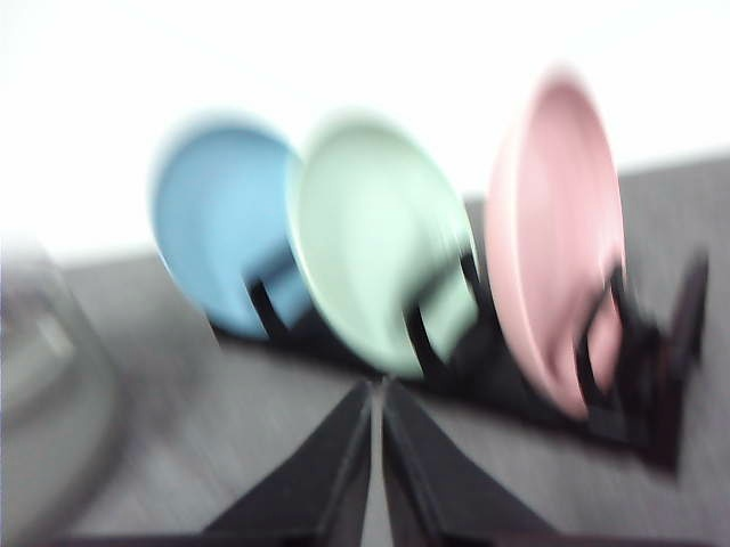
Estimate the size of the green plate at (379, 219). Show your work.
Physical size: about 18.5 cm
Opposite edges: (312, 149), (454, 342)
Size in the image = sqrt((454 - 312)^2 + (342 - 149)^2) = 240 px
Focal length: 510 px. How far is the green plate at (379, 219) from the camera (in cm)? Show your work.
Distance = focal length * physical size / size in the image = 510 * 18.5 / 240 = 39.3 cm
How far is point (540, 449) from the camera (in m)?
0.328
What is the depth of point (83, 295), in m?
0.702
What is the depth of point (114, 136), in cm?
76.5
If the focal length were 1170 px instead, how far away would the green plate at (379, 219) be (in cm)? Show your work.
Distance = focal length * physical size / size in the image = 1170 * 18.5 / 240 = 90.2 cm
